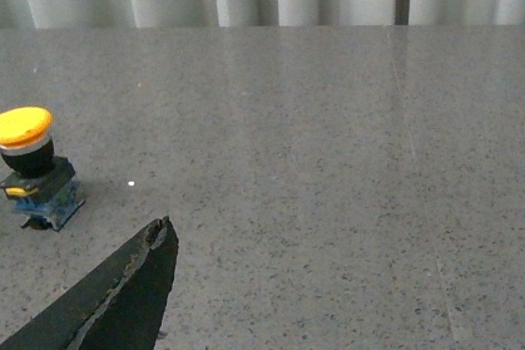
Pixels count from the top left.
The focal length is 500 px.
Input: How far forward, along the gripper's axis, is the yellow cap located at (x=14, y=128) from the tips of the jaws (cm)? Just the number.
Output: 18.1
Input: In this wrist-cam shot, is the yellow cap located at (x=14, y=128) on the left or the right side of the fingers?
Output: left
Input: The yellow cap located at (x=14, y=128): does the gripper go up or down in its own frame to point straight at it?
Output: down
